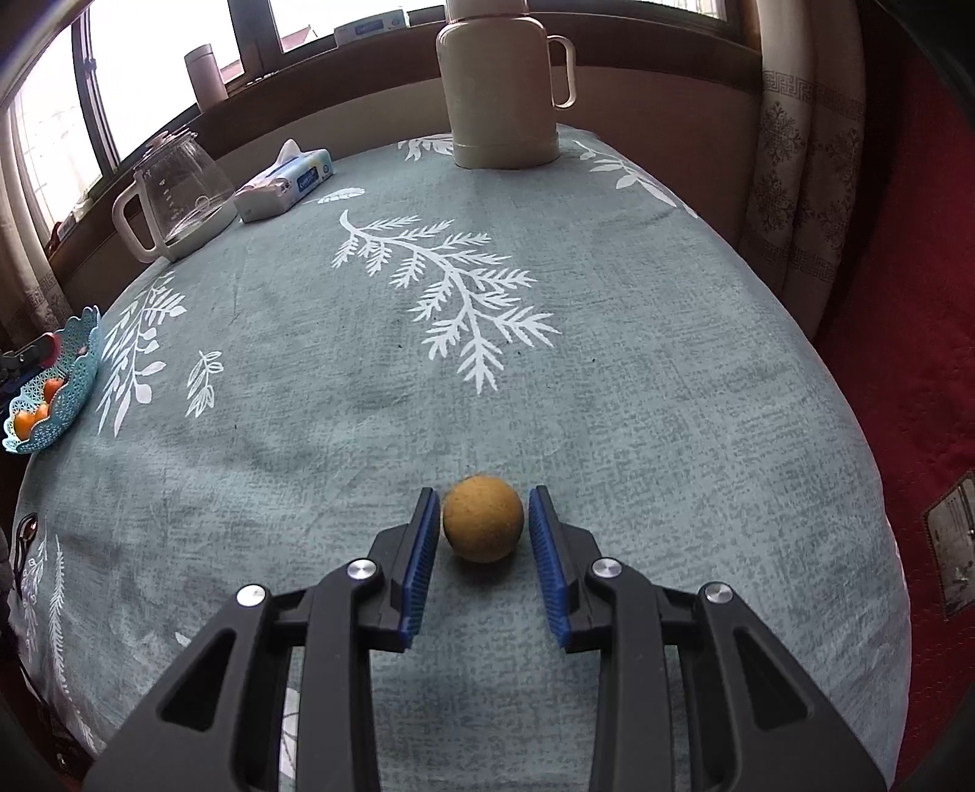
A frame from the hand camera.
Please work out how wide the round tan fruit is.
24 mm.
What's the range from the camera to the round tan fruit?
102 mm.
